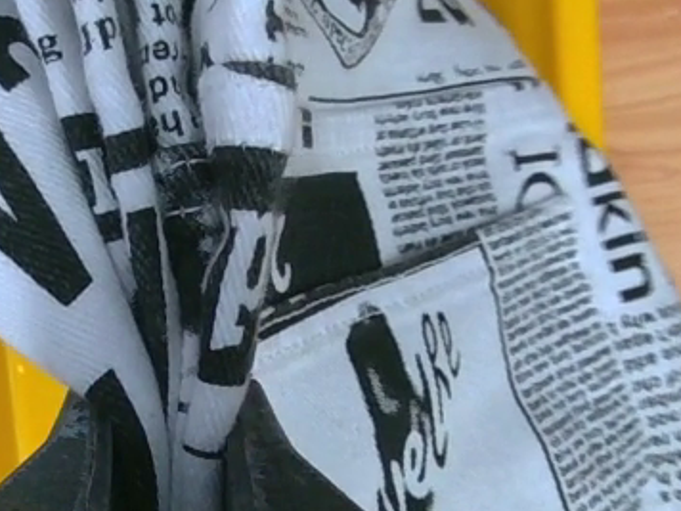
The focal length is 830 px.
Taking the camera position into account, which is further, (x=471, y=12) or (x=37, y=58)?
(x=471, y=12)

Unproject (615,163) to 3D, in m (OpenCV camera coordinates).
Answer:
(0.098, -0.033, 0.328)

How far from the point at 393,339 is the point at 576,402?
6.5 cm

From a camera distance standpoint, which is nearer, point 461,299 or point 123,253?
point 123,253

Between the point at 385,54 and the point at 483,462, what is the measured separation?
0.324ft

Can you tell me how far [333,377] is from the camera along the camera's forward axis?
0.574 ft

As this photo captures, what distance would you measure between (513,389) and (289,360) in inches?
2.77

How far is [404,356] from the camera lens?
190 millimetres

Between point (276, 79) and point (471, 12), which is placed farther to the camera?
point (471, 12)

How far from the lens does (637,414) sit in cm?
23.9

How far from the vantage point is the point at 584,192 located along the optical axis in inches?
9.45

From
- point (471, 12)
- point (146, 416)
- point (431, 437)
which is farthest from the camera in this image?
point (471, 12)

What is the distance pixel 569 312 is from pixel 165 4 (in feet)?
0.504

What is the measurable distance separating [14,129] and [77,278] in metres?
0.024

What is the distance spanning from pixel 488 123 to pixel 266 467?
0.476 feet

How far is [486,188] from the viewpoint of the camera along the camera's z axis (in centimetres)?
21.9

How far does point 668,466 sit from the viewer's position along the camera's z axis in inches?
9.42

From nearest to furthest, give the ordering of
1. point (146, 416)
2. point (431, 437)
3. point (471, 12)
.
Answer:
point (146, 416), point (431, 437), point (471, 12)

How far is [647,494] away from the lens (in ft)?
0.763

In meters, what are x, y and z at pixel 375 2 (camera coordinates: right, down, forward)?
(0.007, -0.059, 0.201)

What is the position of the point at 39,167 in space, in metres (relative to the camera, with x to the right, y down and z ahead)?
(-0.043, -0.013, 0.113)

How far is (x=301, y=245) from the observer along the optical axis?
17.7cm

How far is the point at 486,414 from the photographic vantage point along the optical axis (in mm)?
206
